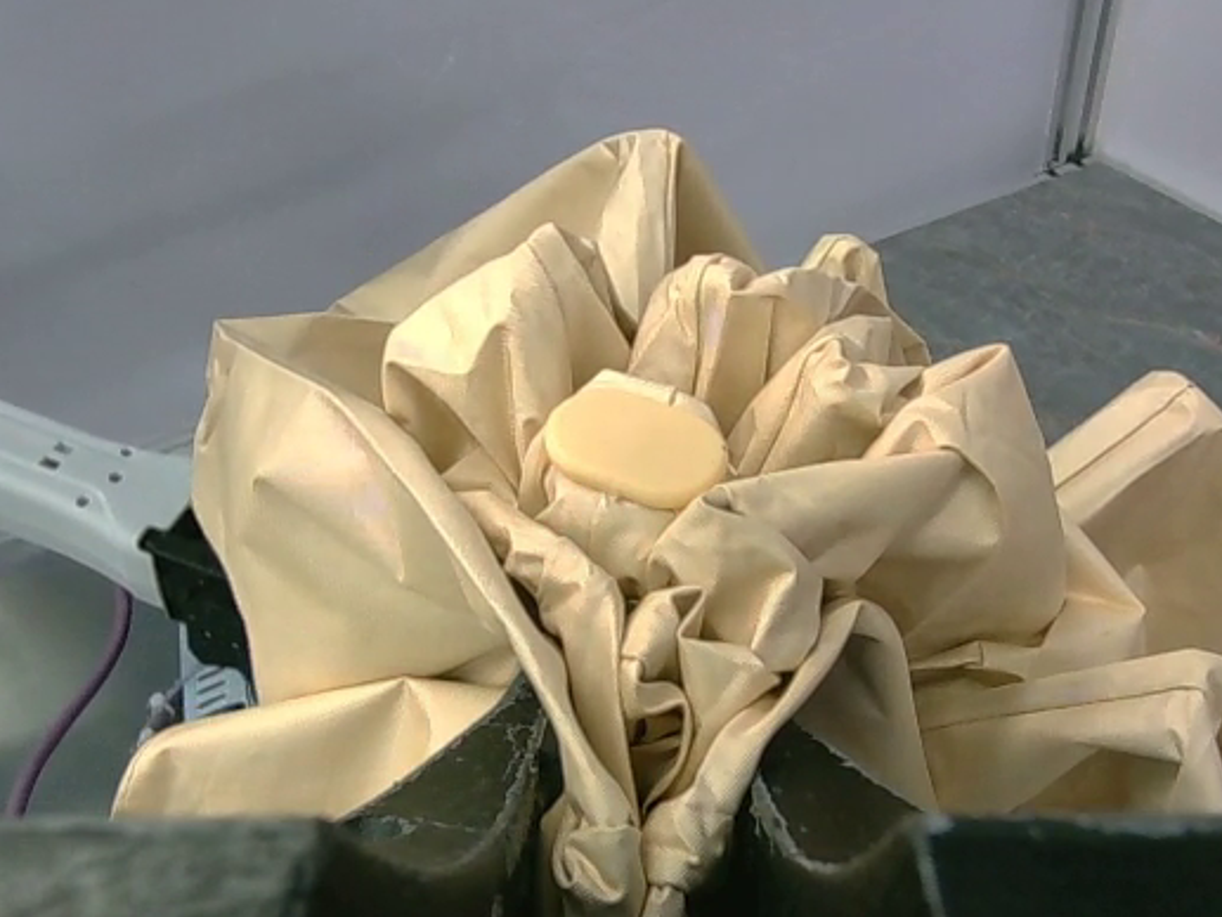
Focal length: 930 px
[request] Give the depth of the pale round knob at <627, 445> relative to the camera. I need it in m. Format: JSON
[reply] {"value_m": 0.109}
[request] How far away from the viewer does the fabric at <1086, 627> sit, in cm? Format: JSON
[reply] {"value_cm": 13.2}
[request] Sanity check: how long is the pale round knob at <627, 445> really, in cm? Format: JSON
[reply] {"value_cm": 2.2}
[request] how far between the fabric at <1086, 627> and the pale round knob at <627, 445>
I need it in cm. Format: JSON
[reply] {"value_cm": 7.3}
